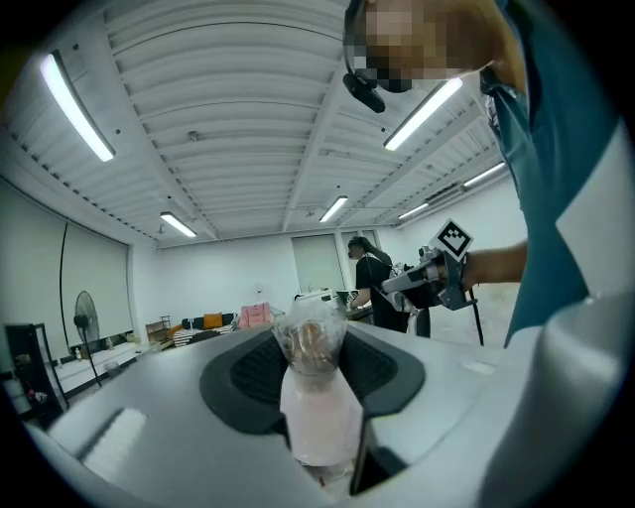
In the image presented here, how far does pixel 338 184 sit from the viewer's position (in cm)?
297.6

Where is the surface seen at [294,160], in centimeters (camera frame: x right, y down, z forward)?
(-34.7, -141.7, 203.1)

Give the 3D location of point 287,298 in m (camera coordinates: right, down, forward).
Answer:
(-0.888, 1.315, 4.294)

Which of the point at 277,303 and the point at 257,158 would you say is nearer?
the point at 257,158

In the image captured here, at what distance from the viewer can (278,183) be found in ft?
8.143

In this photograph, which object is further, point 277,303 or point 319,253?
point 319,253

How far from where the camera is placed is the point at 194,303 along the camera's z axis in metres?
3.374

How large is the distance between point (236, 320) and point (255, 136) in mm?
3840

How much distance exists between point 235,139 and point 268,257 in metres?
3.394

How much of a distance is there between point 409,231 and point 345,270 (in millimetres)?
3761

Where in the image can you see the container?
[316, 392]

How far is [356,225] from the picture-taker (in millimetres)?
6033

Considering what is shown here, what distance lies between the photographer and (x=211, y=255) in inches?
151.16

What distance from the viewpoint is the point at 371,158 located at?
2.296m

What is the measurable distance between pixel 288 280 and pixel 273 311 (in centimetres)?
101.6

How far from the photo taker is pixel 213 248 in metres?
3.899

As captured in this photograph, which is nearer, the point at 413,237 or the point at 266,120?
the point at 266,120

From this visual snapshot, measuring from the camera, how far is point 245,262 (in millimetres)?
4131
